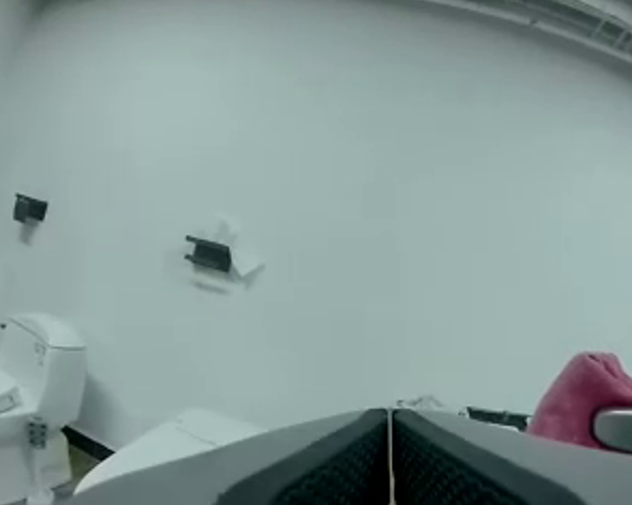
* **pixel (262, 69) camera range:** 136.6 centimeters
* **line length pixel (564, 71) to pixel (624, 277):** 103.2 centimeters
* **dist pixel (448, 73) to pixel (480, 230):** 72.0 centimeters
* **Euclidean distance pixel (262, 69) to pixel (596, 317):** 180.1 centimeters
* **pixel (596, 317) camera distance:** 98.5 centimeters
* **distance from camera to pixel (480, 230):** 111.8 centimeters
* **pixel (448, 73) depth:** 122.5 centimeters
